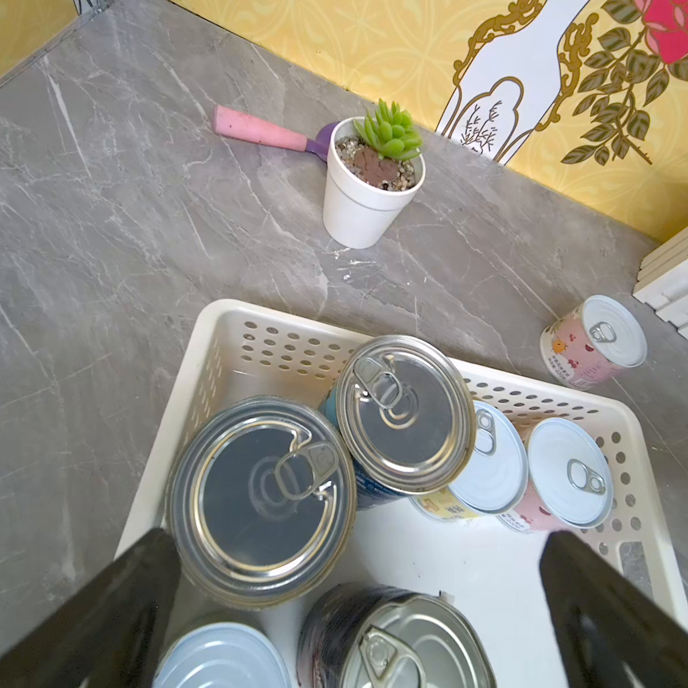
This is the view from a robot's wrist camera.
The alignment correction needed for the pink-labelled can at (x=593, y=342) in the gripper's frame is 230 millimeters to the right and 85 millimeters down.
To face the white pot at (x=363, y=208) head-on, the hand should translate 10 millimeters to the right and 25 millimeters up.
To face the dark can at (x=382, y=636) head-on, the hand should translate 13 millimeters to the right and 99 millimeters down.
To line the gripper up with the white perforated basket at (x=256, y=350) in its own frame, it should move 70 millimeters to the left and 48 millimeters down.
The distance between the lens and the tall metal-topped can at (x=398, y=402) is 219 millimeters.
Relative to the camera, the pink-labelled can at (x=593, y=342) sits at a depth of 367 millimeters.
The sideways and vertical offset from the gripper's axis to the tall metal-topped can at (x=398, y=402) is 26 millimeters to the right and 44 millimeters down.
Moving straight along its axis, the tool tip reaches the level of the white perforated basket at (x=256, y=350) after 182 millimeters.
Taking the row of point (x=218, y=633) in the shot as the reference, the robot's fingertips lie above it.
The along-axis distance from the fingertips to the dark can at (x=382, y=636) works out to 32 millimeters.
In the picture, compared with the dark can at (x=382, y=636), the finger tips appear higher.
